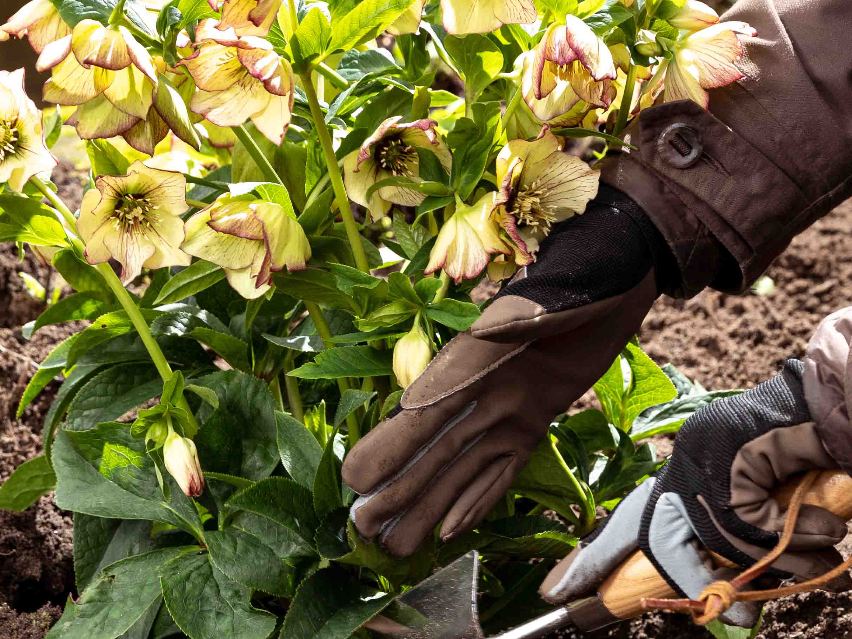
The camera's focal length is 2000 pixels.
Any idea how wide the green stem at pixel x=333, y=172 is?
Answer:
Approximately 0.006 m.
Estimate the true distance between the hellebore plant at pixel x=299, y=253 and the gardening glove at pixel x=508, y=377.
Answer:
Approximately 0.123 m.
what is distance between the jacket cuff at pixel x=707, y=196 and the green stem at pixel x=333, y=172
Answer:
Approximately 0.189 m.
